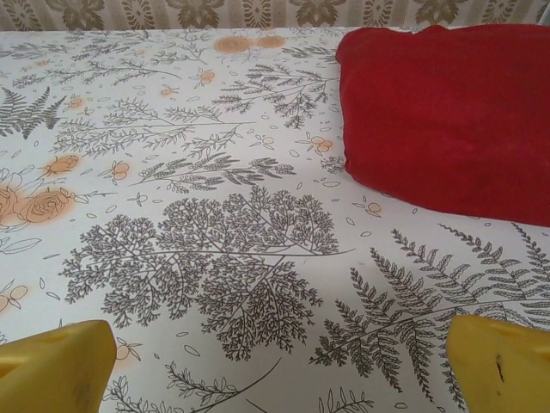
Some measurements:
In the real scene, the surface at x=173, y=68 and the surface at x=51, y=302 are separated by 24.0 centimeters, point to point.
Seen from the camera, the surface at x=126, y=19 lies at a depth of 40.0 centimeters.
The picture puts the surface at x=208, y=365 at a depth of 15.2 centimeters.
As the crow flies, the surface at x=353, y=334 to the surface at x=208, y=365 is 6.9 centimeters.
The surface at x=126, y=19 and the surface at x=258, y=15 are 15.9 centimeters apart.
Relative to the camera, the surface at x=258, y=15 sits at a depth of 39.5 centimeters.
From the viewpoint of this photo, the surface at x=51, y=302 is 17.3 centimeters away.
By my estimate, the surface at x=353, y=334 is 15.9 centimeters from the camera.
